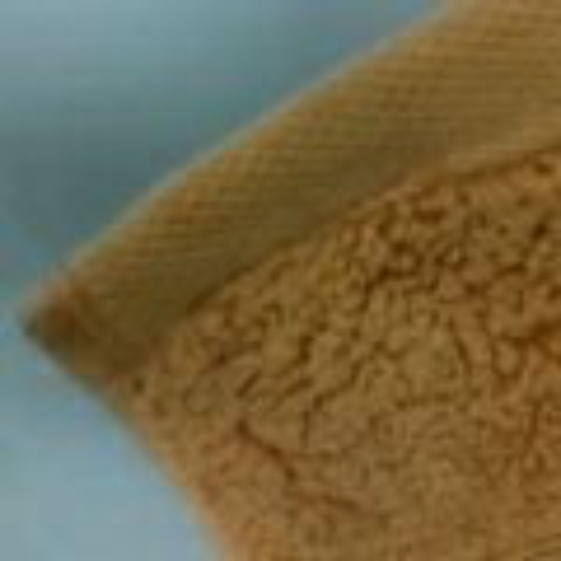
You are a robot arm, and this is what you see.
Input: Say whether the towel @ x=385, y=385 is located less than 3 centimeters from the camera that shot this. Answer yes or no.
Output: No
